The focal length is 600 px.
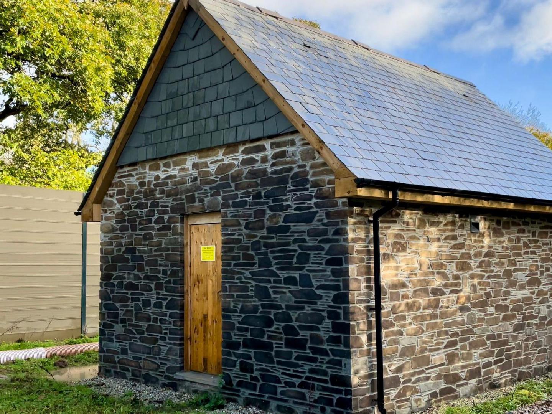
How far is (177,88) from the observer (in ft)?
30.9

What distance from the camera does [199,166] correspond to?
8866mm

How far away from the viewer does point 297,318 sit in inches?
285

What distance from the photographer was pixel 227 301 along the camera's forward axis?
8.17 meters

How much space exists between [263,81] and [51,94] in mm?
11819

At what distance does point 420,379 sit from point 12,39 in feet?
46.7

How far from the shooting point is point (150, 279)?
31.3ft

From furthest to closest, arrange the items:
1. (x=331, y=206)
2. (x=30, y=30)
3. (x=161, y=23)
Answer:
(x=161, y=23), (x=30, y=30), (x=331, y=206)

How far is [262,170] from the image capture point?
7861mm

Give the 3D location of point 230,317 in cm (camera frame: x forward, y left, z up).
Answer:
(813, 61, -149)

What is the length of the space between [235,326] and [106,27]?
15059 millimetres

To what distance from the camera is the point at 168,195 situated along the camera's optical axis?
933cm

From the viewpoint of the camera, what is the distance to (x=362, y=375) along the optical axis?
6.74 metres

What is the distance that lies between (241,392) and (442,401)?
8.61ft

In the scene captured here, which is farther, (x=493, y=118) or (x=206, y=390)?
(x=493, y=118)

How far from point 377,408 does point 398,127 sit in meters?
3.92

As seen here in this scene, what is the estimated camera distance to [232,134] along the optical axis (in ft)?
27.2

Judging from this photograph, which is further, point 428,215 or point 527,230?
point 527,230

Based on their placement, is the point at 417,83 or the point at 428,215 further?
the point at 417,83

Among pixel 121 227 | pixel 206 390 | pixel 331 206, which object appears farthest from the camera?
pixel 121 227

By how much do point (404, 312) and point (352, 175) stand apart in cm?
201

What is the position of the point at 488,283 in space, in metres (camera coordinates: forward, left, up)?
(8.72, -3.12, -1.12)

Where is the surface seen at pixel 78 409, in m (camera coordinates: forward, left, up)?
(7.71, 2.49, -2.56)
